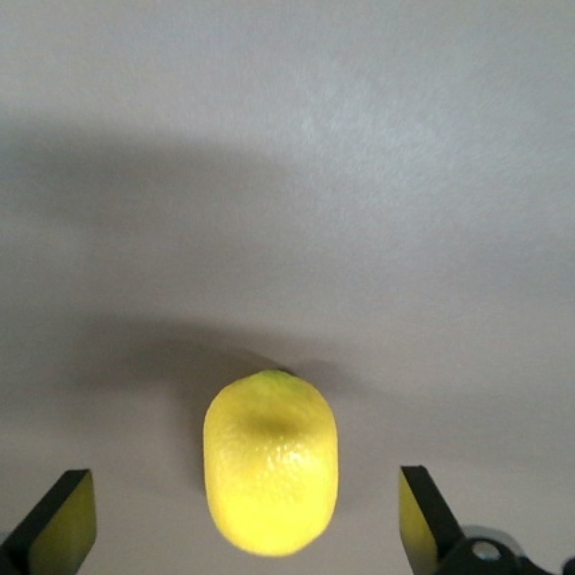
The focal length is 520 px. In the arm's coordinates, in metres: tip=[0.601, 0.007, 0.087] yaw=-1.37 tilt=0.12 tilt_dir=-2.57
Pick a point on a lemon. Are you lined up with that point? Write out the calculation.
Lemon: pixel (268, 463)
Spot straight below the gripper: (248, 412)
Error right in the picture ≈ 0.008 m
Error up in the picture ≈ -0.017 m
Picture right, in the arm's axes = (cos(yaw), sin(yaw)) = (cos(-1.37), sin(-1.37)) = (0.199, -0.980)
Picture up, in the arm's axes = (-sin(yaw), cos(yaw)) = (0.980, 0.199)
Move = error right × picture right + error up × picture up = 0.008 × (0.199, -0.980) + (-0.017) × (0.980, 0.199) = (-0.015, -0.011) m
Target = tip + move = (0.601, 0.007) + (-0.015, -0.011) = (0.586, -0.004) m
Length of the move = √((-0.015)² + (-0.011)²) = 0.019 m
Lined up (within 0.02 m)? 0.019 < 0.02, so yes
